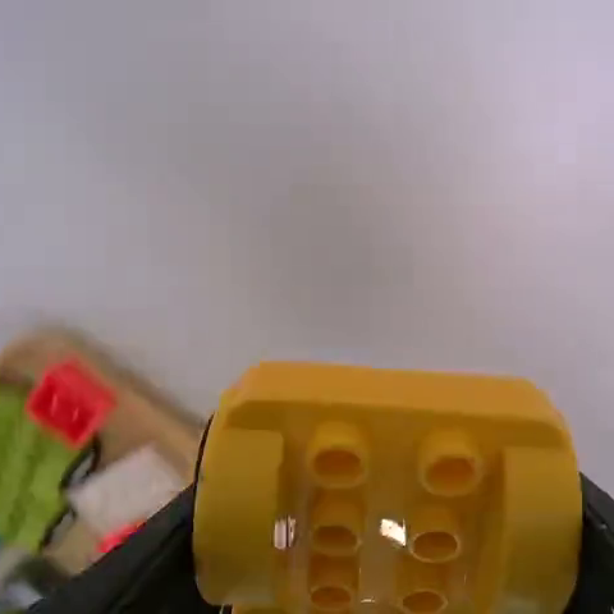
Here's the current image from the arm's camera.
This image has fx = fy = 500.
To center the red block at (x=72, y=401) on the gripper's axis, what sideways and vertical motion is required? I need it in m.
0.15 m to the left and 0.07 m down.
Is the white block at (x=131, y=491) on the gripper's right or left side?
Left.
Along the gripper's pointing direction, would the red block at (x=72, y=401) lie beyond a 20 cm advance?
No.
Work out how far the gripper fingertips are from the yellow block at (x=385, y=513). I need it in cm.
Around 2 cm.
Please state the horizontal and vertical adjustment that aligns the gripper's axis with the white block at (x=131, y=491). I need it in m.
0.14 m to the left and 0.13 m down.
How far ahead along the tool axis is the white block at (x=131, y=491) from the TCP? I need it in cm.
Around 13 cm.
